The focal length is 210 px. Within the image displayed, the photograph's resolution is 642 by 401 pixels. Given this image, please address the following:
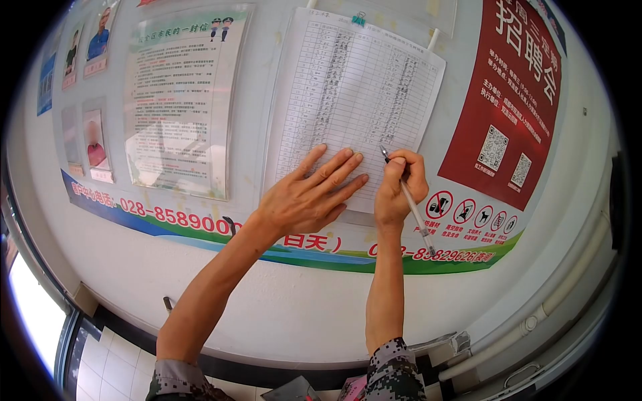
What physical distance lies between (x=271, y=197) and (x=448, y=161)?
0.961 feet

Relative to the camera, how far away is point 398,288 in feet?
0.99

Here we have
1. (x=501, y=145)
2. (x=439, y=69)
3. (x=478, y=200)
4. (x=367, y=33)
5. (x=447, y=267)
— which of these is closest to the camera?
(x=367, y=33)

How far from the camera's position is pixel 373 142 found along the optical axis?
0.867 feet

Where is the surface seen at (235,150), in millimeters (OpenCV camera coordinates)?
(-112, -75, 272)

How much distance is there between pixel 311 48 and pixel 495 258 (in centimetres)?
75.6

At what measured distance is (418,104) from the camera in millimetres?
232

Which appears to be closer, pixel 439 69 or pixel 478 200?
pixel 439 69

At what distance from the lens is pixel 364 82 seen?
215 mm

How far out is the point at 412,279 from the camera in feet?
2.24

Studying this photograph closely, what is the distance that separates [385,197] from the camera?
0.841ft

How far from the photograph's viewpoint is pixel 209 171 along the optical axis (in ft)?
0.92

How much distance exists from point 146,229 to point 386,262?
1.637 ft

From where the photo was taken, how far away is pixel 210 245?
0.38 m

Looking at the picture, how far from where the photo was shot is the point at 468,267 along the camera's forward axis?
1.524 feet

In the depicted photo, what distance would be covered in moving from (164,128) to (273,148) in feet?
0.59

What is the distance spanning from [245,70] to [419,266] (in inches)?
20.20

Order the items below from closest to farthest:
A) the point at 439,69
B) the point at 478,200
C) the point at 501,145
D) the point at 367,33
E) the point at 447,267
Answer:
the point at 367,33, the point at 439,69, the point at 501,145, the point at 478,200, the point at 447,267

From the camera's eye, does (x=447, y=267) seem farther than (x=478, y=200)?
Yes

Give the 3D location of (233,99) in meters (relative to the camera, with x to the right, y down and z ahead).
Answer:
(-0.104, -0.134, 0.226)

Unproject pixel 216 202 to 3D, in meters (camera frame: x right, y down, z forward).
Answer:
(-0.164, -0.001, 0.318)

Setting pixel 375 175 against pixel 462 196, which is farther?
pixel 462 196

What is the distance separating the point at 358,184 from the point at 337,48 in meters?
0.19
